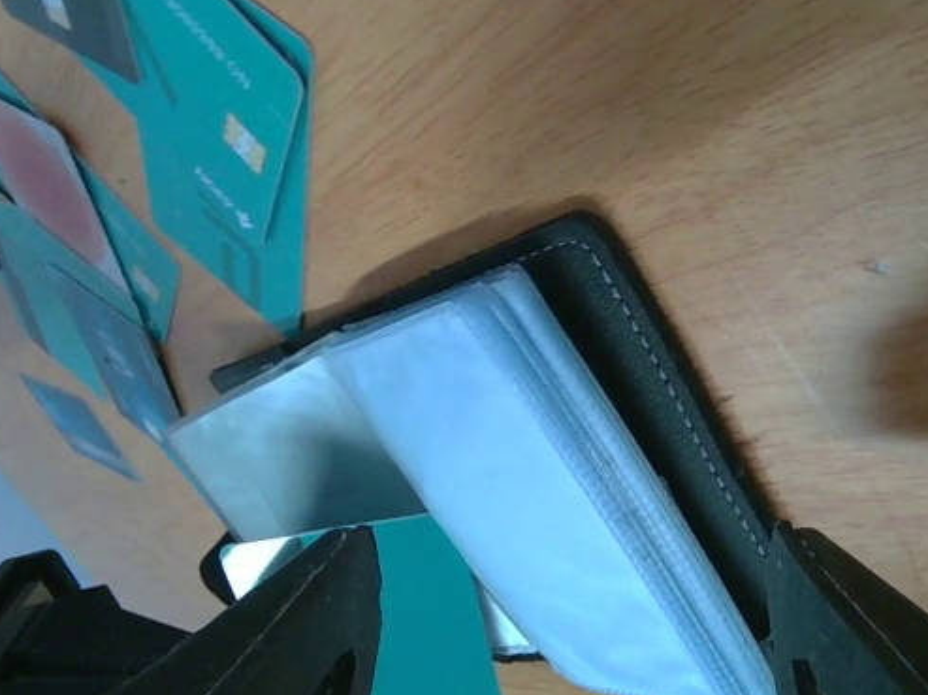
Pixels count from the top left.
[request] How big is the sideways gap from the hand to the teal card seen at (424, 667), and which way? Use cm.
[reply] left 3.5 centimeters
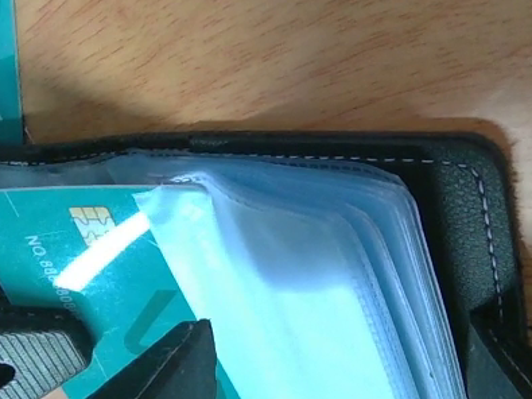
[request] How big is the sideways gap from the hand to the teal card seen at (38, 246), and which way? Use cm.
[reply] left 6.5 centimeters
